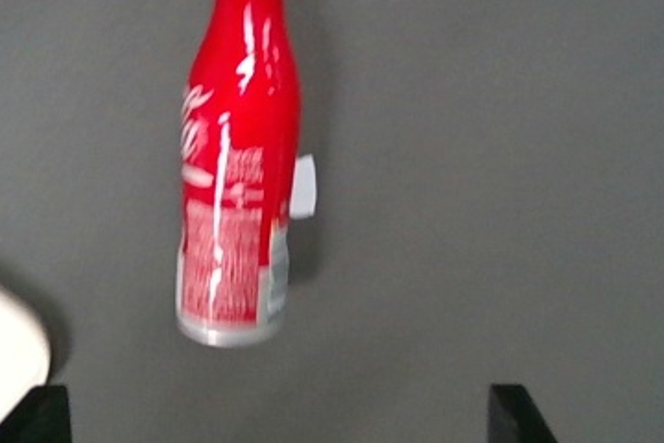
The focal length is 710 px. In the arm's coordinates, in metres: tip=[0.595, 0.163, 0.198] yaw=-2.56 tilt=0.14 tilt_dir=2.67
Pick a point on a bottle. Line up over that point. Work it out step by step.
Bottle: pixel (237, 194)
Where the gripper would land: (270, 192)
Offset right in the picture ≈ -0.014 m
Offset up in the picture ≈ 0.001 m
Picture right, in the arm's axes = (cos(yaw), sin(yaw)) = (cos(-2.56), sin(-2.56)) = (-0.836, -0.549)
Picture up, in the arm's axes = (-sin(yaw), cos(yaw)) = (0.549, -0.836)
Move = offset right × picture right + offset up × picture up = -0.014 × (-0.836, -0.549) + 0.001 × (0.549, -0.836) = (0.012, 0.007) m
Target = tip + move = (0.595, 0.163) + (0.012, 0.007) = (0.607, 0.170) m
Distance to move = √(0.012² + 0.007²) = 0.014 m
Lined up before moving (within 0.02 m)? 0.014 < 0.02, so yes
